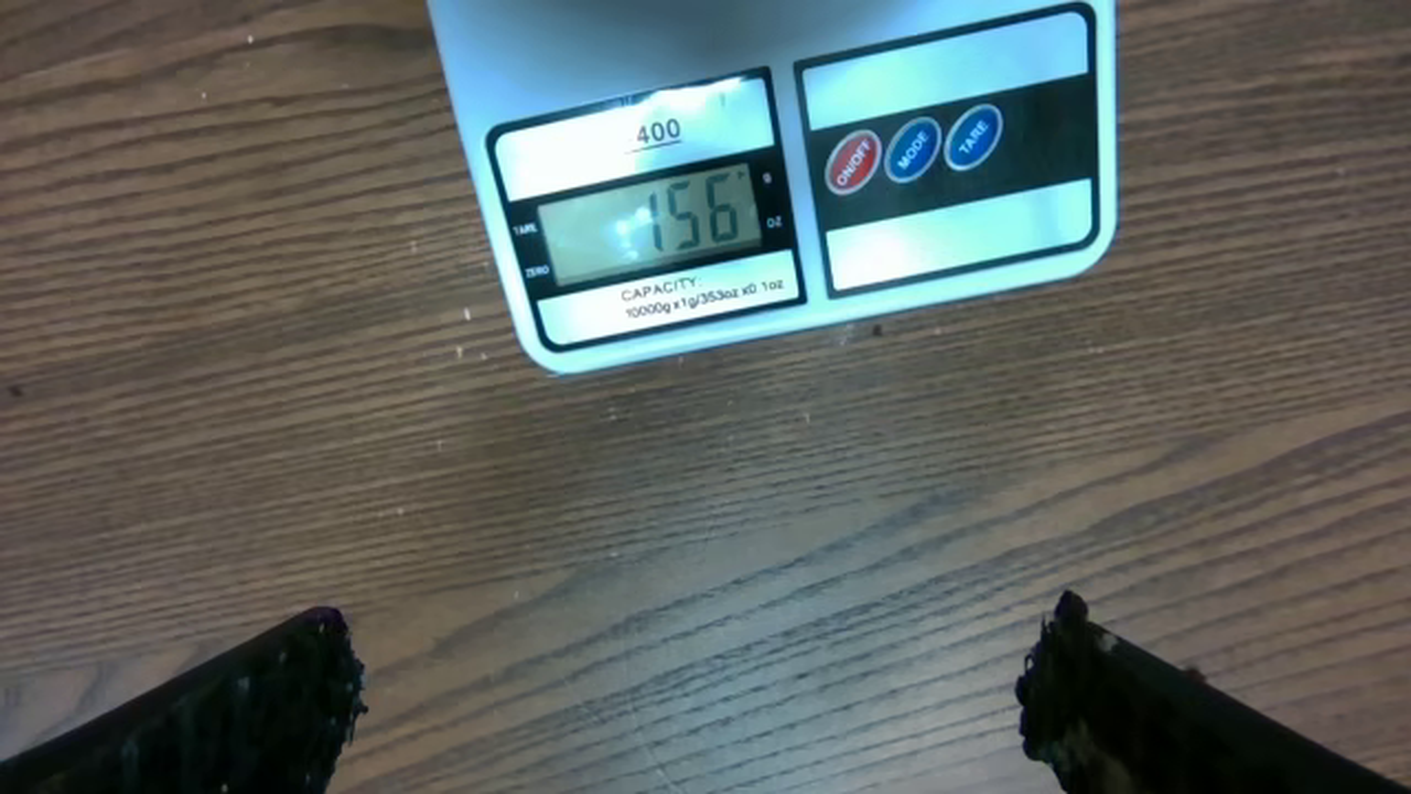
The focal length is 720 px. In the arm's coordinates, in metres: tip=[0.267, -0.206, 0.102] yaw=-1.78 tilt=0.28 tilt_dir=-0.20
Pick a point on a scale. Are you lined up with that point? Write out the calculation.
Scale: pixel (770, 199)
Going straight down, the gripper lands at: (707, 449)
Error right in the image ≈ 0.015 m
Error up in the image ≈ 0.066 m
Image right, in the arm's axes = (cos(yaw), sin(yaw)) = (cos(-1.78), sin(-1.78)) = (-0.208, -0.978)
Image up, in the arm's axes = (-sin(yaw), cos(yaw)) = (0.978, -0.208)
Move = error right × image right + error up × image up = 0.015 × (-0.208, -0.978) + 0.066 × (0.978, -0.208) = (0.061, -0.028) m
Target = tip + move = (0.267, -0.206) + (0.061, -0.028) = (0.328, -0.234) m
Length of the move = √(0.061² + (-0.028)²) = 0.067 m
Lined up (within 0.02 m)? 0.067 ≥ 0.02, so no
